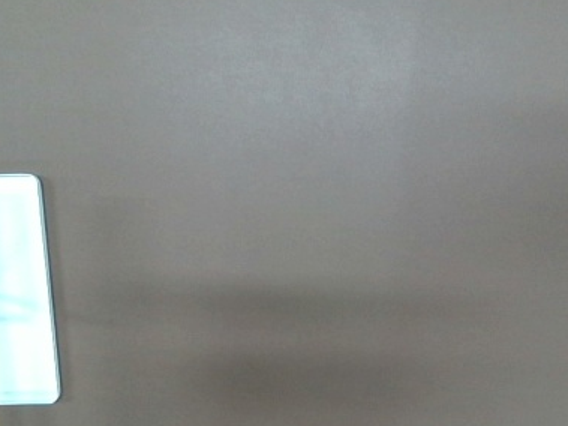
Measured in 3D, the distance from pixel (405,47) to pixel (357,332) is 286 millimetres.
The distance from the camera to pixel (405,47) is 564 millimetres.
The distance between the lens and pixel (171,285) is 594 millimetres.
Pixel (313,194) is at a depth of 579 millimetres.
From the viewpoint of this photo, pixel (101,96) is 579 millimetres away.
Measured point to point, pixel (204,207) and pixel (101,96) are 145 millimetres apart.
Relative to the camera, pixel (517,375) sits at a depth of 588 millimetres.
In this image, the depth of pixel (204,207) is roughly 585 millimetres.
